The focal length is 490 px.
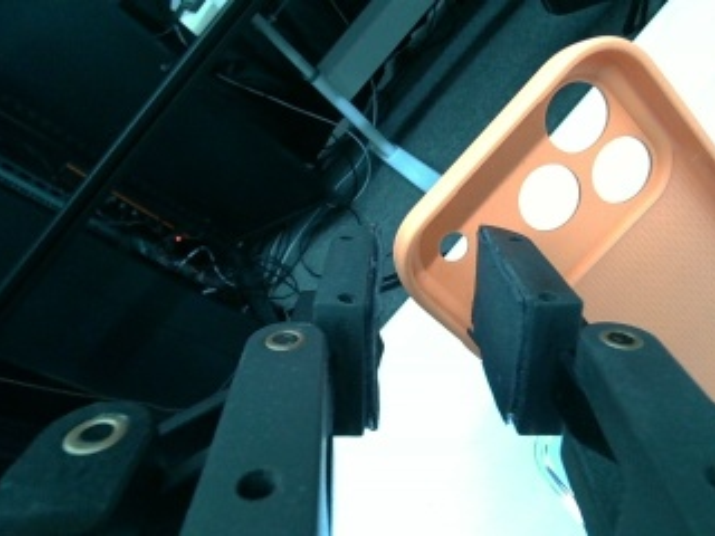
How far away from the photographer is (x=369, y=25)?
1.40m

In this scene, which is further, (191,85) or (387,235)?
(387,235)

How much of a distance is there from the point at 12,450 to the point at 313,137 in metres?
1.25

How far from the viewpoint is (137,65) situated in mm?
1285

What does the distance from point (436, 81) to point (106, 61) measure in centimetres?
99.6

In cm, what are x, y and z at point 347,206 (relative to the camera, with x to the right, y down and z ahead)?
(-3.0, -20.7, 164.3)

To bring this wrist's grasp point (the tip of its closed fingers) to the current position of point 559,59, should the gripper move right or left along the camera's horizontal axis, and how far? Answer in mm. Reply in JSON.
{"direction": "right", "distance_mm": 24}

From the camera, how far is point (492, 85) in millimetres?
1430

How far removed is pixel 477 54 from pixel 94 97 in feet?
3.76

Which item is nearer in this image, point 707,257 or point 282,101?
point 707,257

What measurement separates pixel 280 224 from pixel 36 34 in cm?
82.5

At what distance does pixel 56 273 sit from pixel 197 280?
1.842 feet

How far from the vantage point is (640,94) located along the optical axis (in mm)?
108

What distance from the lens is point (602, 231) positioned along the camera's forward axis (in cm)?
12.1

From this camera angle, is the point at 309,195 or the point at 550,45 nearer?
the point at 550,45

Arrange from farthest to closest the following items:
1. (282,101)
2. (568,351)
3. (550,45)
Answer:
(282,101)
(550,45)
(568,351)

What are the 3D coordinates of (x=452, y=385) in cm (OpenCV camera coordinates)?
(5.4, 6.6, 27.0)

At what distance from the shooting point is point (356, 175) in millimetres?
1684

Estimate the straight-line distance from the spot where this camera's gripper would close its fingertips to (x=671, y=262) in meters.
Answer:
0.07

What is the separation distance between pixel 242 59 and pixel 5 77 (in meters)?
0.60

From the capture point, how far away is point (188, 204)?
1.66 meters

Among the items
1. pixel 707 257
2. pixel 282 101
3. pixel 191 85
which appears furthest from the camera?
pixel 282 101

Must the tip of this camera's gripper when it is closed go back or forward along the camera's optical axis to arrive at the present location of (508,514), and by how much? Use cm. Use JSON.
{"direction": "forward", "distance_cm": 9.7}

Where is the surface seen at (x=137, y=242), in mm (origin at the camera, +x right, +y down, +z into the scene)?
(-676, -79, 1558)

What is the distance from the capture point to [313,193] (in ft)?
5.31

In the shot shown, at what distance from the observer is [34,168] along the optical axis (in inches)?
56.49

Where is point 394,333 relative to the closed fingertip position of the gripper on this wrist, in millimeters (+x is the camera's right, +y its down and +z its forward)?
(7, 44, 225)
